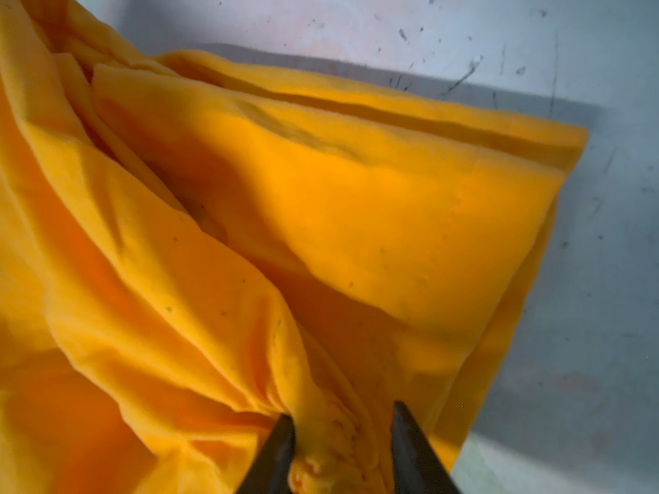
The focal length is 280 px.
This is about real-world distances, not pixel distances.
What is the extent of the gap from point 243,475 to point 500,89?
0.16 metres

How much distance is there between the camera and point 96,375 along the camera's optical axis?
105 millimetres

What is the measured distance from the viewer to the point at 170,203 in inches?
4.50

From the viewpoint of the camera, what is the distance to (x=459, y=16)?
0.336 feet

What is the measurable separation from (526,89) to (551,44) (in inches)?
0.57

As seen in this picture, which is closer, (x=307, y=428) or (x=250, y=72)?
(x=307, y=428)

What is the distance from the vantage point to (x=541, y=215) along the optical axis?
0.08 m

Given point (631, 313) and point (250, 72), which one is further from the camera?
point (250, 72)

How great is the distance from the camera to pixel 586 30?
8.8 centimetres

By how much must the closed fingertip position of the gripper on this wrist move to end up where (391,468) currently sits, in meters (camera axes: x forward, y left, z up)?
(0.002, -0.019, -0.020)

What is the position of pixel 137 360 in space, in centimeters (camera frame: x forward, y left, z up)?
(10.3, 7.0, -3.9)

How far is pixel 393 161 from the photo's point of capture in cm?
9.2

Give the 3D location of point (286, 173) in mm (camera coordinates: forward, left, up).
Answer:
(106, 16, 26)

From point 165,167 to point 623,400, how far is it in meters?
0.18

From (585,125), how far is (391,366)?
10.0 centimetres

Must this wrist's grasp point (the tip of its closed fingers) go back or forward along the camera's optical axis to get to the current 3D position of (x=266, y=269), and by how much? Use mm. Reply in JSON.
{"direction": "forward", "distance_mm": 21}

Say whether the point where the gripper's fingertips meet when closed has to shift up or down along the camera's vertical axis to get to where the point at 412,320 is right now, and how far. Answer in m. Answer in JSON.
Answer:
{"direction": "up", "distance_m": 0.028}

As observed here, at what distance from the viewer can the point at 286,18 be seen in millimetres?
127

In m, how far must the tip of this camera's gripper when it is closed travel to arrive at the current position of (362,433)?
0.01

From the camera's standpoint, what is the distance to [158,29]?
0.15 meters

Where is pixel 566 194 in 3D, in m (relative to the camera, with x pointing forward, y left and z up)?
(0.091, -0.080, 0.016)

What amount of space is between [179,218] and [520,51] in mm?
131

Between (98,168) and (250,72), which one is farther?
(250,72)

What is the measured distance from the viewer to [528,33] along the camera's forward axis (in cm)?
9.5

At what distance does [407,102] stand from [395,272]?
0.185ft
